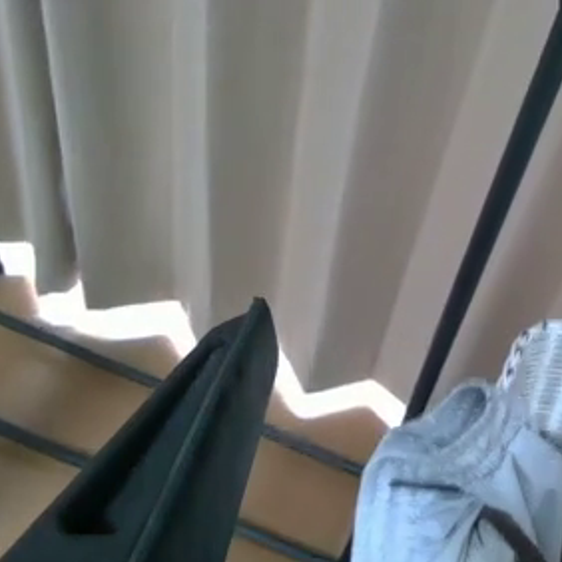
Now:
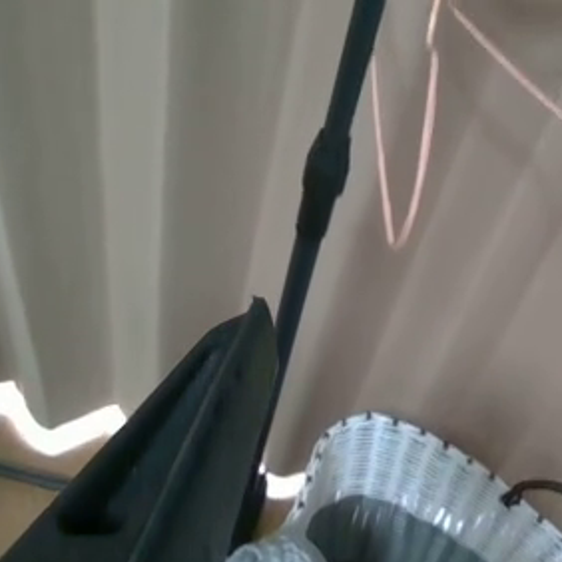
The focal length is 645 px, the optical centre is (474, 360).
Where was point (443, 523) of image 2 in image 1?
out of view
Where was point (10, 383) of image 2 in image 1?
[176, 303]
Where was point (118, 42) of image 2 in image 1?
out of view
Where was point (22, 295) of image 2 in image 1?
[208, 184]
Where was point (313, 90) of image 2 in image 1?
out of view
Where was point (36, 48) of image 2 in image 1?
out of view
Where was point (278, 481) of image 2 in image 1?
hidden
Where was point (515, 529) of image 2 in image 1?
out of view
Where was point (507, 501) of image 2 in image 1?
out of view
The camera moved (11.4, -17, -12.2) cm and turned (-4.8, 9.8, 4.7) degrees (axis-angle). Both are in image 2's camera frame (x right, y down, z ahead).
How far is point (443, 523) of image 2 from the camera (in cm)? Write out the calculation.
Match in image 1: out of view, so can't triangulate
Estimated depth ≈ 87.5 cm
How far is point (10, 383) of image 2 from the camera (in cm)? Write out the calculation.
Match in image 1: (176, 303)
Lens distortion: too large to triangulate
Estimated depth ≈ 105.9 cm
